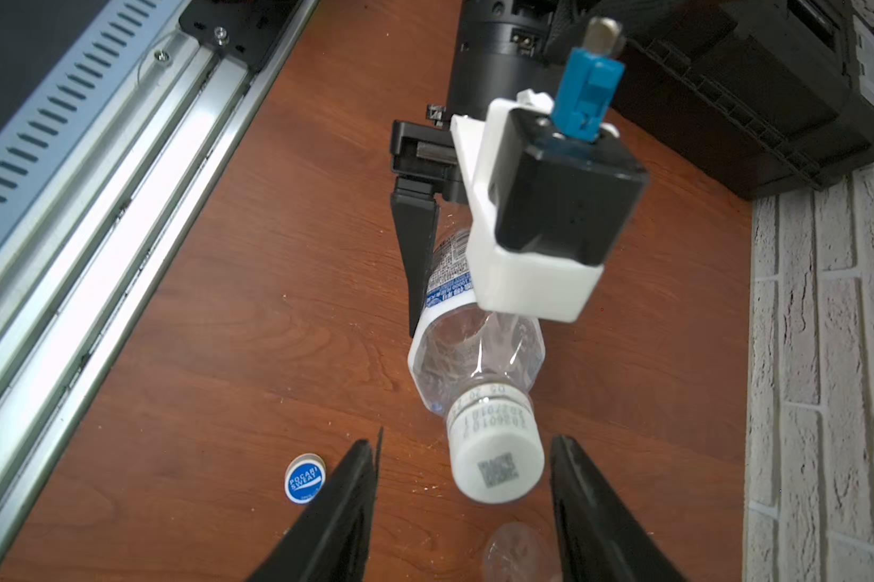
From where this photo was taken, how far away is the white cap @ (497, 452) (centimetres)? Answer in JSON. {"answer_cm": 10.4}
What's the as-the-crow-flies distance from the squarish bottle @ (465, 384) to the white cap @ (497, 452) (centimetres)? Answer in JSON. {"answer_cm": 2.4}
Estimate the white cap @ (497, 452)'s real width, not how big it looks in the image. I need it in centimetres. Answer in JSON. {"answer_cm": 2.7}
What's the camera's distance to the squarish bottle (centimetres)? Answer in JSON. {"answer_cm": 12.2}
